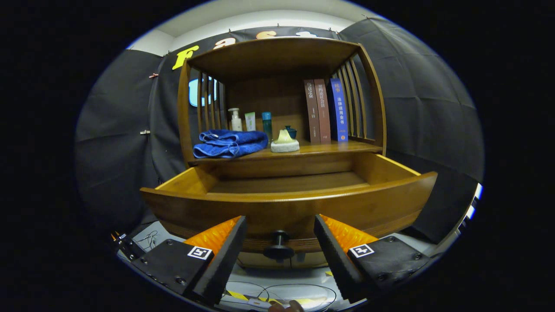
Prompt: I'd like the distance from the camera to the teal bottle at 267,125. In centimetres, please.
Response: 55.8

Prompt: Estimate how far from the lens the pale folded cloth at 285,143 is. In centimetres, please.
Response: 35.1

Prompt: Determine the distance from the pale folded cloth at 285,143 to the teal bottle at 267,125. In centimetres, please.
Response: 24.6

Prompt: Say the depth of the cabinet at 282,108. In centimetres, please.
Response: 62.0

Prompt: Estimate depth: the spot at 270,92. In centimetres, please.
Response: 60.0

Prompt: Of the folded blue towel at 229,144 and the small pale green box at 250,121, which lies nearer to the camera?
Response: folded blue towel

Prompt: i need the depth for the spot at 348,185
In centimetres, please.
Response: 35.7

